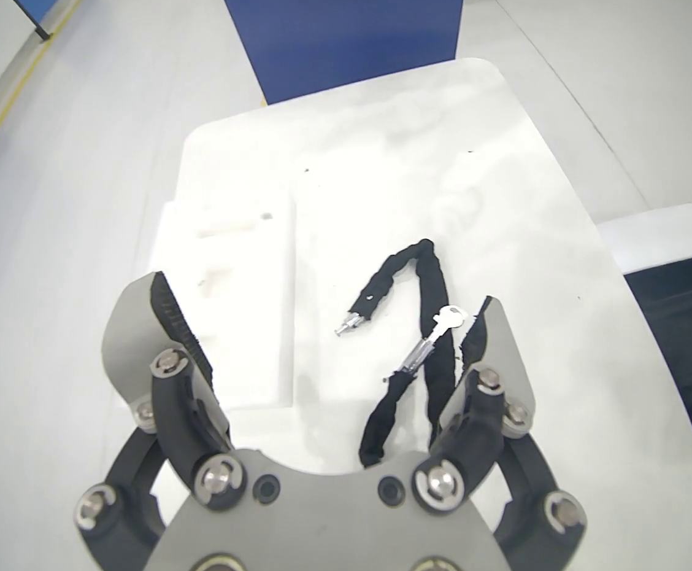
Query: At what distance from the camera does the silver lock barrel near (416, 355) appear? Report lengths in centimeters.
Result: 32.4
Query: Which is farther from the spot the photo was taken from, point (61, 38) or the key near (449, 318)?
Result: point (61, 38)
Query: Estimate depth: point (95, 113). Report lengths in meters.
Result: 1.778
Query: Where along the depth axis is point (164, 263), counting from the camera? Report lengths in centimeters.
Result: 39.6
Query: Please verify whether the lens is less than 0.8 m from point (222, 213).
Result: yes
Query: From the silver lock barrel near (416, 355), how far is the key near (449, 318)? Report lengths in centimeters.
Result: 5.7
